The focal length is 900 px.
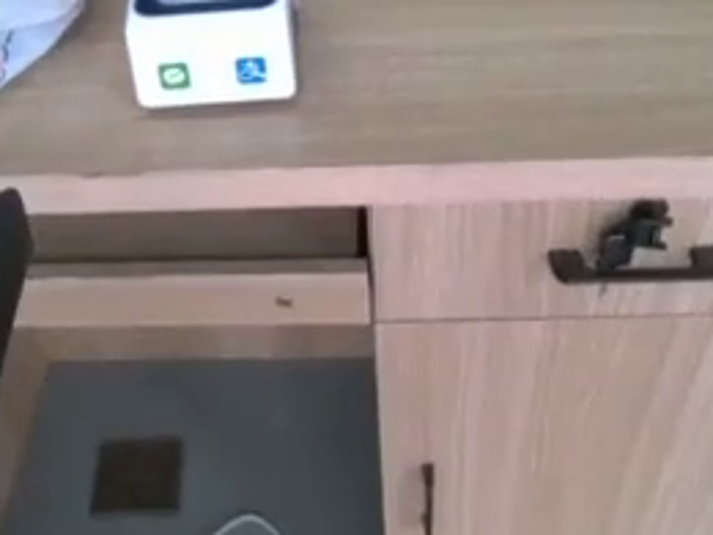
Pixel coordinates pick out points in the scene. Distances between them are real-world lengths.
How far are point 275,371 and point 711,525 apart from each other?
669 mm

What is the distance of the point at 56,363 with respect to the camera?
1346 mm

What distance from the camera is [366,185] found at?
48.7cm

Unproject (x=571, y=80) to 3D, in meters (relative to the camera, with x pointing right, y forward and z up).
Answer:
(0.126, 0.532, 0.111)

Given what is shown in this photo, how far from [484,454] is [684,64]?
349 mm

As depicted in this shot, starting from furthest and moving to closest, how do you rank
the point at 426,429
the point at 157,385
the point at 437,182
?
1. the point at 157,385
2. the point at 426,429
3. the point at 437,182

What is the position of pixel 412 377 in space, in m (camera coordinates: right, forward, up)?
(0.040, 0.652, -0.079)

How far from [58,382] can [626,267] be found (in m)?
1.013

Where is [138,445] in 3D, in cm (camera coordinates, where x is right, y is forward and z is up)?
(-31.0, 124.9, -25.2)

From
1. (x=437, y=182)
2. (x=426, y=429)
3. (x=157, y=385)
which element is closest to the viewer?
(x=437, y=182)

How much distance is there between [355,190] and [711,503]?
51.3 centimetres

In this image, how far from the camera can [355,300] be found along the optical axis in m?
0.584

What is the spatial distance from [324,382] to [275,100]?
0.836 m

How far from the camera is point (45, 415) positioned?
1.289m

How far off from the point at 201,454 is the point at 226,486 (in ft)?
0.210

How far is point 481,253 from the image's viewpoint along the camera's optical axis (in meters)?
0.546

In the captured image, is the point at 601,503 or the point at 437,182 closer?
the point at 437,182

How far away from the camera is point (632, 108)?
0.512 m

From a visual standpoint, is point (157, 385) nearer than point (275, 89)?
No

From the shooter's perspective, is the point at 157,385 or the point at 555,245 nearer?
the point at 555,245

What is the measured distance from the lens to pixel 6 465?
3.926 feet

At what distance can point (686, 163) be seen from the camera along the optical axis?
1.575ft

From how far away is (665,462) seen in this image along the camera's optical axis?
0.744 metres
